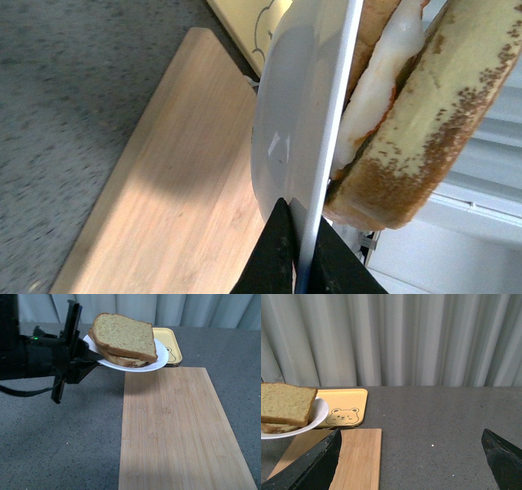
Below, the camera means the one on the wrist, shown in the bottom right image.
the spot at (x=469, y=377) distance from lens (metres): 0.773
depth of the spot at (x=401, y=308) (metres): 0.614
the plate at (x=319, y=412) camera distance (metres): 0.426
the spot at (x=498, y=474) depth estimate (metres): 0.084
